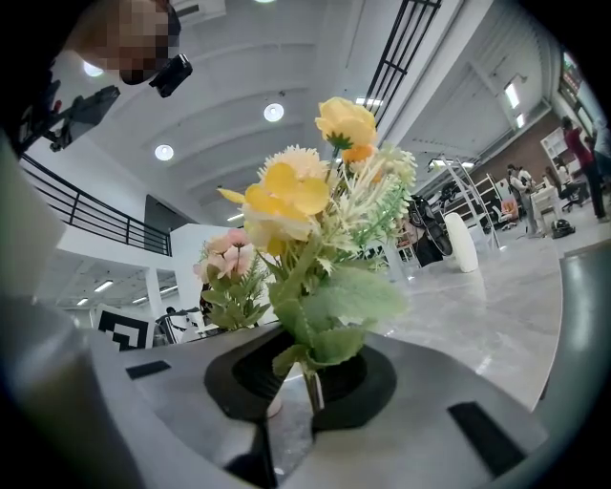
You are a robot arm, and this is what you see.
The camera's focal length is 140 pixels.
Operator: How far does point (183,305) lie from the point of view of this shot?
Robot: 3106 mm
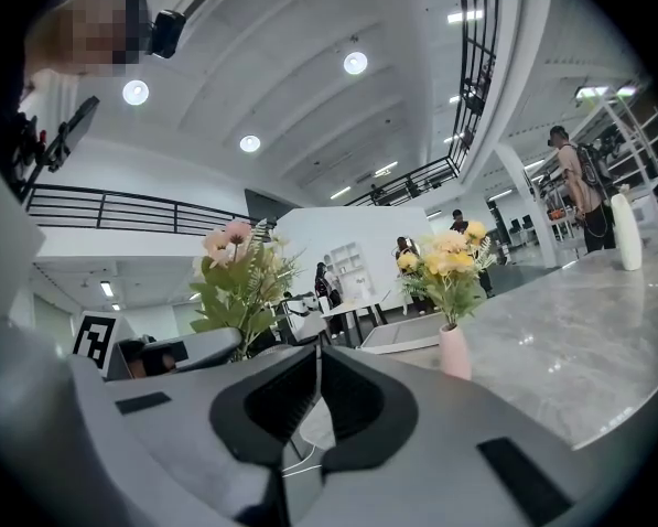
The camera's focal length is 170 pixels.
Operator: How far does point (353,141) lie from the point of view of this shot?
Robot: 5294 mm
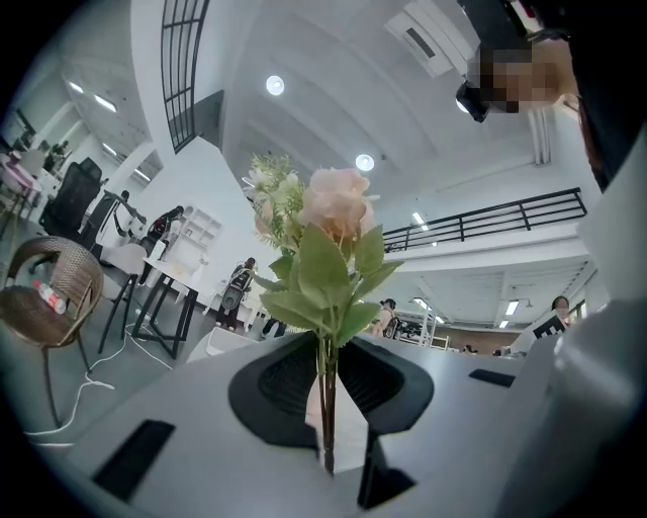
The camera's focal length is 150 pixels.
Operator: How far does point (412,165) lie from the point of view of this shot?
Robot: 3980 mm
